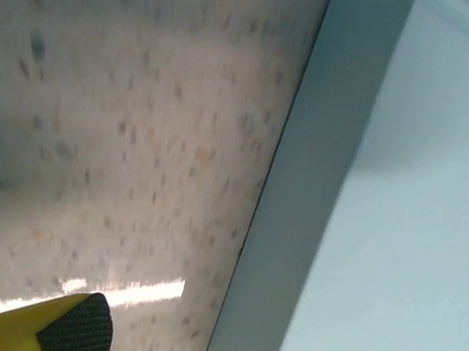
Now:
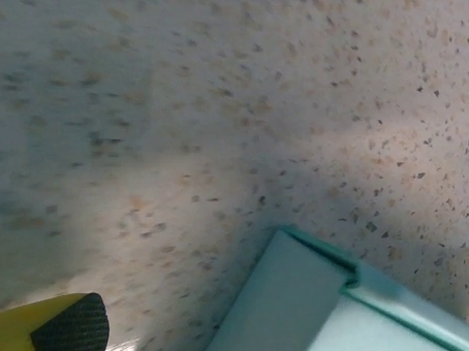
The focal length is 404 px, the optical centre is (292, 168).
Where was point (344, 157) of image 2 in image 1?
out of view
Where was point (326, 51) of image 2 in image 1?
out of view
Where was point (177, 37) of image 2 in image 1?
out of view
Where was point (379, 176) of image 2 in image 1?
out of view
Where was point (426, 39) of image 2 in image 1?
out of view
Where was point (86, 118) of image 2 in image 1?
out of view
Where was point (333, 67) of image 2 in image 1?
out of view
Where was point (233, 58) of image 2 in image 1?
out of view
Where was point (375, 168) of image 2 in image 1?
out of view
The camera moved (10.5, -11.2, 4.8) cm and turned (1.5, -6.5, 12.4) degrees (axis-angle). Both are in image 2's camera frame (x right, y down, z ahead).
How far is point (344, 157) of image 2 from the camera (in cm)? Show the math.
Match in image 1: out of view, so can't triangulate
Estimated depth ≈ 13.6 cm
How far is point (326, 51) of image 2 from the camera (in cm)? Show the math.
Match in image 1: out of view, so can't triangulate
Estimated depth ≈ 12.7 cm
